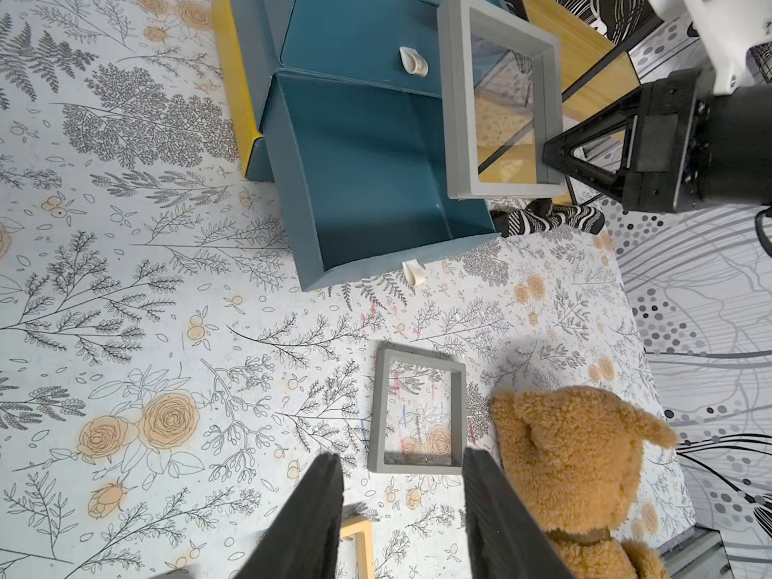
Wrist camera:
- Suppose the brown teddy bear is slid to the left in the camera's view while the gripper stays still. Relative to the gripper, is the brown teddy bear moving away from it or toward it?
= toward it
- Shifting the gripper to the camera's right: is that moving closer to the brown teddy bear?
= yes
